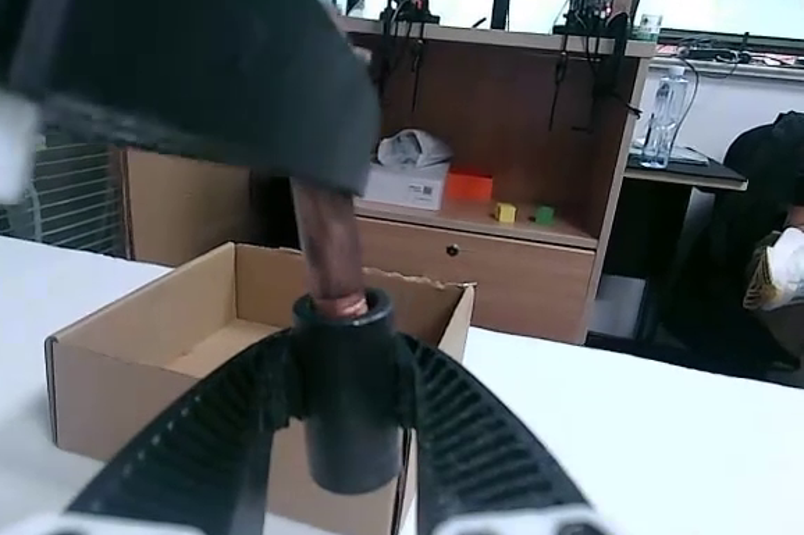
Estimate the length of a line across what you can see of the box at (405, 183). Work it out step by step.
Real size ~ 7.6 cm
Edges: (403, 206), (407, 168)
Apparent size = sqrt((407 - 403)**2 + (206 - 168)**2) = 38 px
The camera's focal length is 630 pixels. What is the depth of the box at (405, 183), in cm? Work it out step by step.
Depth = focal length * real size / apparent size = 630 * 7.6 / 38 = 126.0 cm
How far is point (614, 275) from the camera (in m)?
1.79
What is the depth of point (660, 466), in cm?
30.3
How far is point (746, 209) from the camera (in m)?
1.49
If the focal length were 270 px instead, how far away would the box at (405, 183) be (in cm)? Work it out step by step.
Depth = focal length * real size / apparent size = 270 * 7.6 / 38 = 54.0 cm
